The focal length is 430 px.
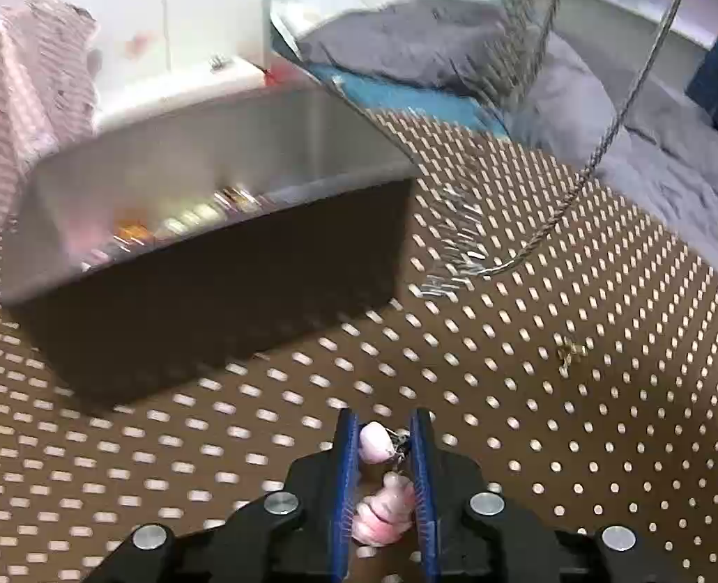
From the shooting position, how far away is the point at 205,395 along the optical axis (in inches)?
6.00

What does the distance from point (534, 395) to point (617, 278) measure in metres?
0.106

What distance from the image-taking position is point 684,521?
0.116 m

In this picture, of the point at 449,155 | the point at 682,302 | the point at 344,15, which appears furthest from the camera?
the point at 344,15

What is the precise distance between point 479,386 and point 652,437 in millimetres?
82

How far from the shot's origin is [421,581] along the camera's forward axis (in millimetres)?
110

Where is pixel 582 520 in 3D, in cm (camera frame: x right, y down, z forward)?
(7.9, 8.1, 12.2)

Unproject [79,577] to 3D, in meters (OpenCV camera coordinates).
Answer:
(-0.097, 0.094, 0.098)

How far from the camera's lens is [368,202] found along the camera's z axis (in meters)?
0.137

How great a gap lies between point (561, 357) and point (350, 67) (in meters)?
1.184

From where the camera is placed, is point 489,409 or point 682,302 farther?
point 682,302

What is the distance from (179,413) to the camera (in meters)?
0.146

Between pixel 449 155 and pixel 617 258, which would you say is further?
pixel 449 155

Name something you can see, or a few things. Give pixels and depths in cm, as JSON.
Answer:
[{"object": "grey metal box", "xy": [215, 262], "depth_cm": 12.3}, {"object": "pink beaded trinket", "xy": [380, 499], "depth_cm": 11.4}]

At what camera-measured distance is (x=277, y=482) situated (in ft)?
0.430

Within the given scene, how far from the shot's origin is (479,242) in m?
0.220

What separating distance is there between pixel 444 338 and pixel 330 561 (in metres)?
0.124

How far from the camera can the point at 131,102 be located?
1.123 metres
